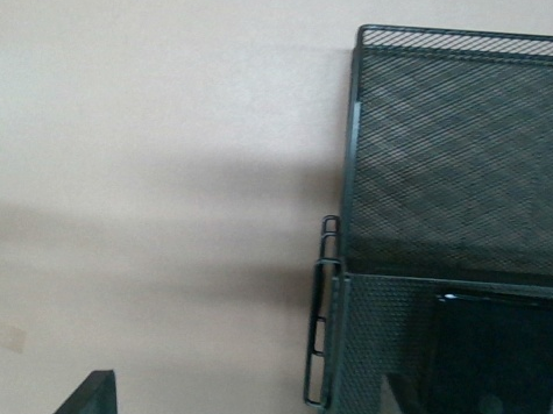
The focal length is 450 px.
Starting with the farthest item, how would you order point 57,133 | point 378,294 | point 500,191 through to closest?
1. point 57,133
2. point 500,191
3. point 378,294

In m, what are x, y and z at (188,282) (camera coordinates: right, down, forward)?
(-0.077, 0.065, 0.391)

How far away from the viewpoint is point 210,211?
379 mm

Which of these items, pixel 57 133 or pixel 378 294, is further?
pixel 57 133

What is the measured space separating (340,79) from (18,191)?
0.947 feet

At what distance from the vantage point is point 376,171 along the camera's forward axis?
0.361 m

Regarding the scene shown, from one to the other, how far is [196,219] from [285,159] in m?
0.091

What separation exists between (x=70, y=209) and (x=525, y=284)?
0.347 meters

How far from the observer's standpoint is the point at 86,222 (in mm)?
389

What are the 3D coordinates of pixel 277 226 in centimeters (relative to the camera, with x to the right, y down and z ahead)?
(0.1, 1.6, 37.7)

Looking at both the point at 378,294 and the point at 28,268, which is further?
the point at 28,268

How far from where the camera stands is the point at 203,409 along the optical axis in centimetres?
40.9

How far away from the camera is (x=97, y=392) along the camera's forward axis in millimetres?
134

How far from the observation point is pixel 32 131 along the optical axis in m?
0.380

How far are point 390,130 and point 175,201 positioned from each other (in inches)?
7.29

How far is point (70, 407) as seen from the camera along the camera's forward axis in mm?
123

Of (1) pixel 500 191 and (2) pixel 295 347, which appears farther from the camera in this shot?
(2) pixel 295 347

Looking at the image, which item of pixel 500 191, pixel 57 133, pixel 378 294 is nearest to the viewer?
pixel 378 294

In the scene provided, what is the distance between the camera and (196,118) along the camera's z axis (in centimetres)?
36.8

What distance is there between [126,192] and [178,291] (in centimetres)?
9.6

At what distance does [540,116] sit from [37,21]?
15.92 inches

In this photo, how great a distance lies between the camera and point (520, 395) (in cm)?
23.9

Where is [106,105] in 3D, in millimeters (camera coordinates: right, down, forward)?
(-139, -83, 372)
